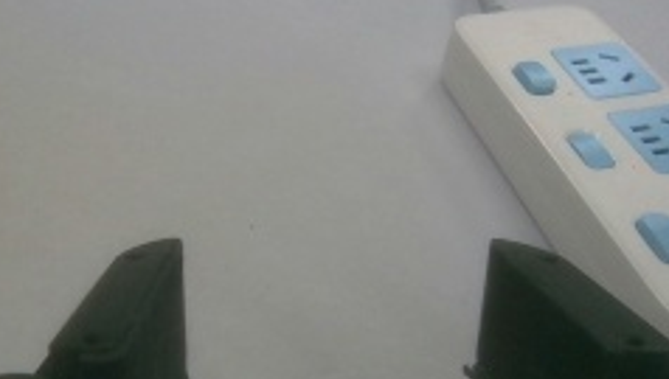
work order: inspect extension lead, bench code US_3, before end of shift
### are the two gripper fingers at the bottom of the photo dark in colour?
yes, both gripper fingers are dark.

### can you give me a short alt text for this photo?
a gripper's two dark fingers over a pale surface, with a white and blue power strip on the right.

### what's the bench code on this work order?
US_3

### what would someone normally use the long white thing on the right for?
it's used to plug in several electrical devices from one outlet.

### Estimate the distance from the camera to the power strip near (653, 164). No need to be exact.
0.23 m

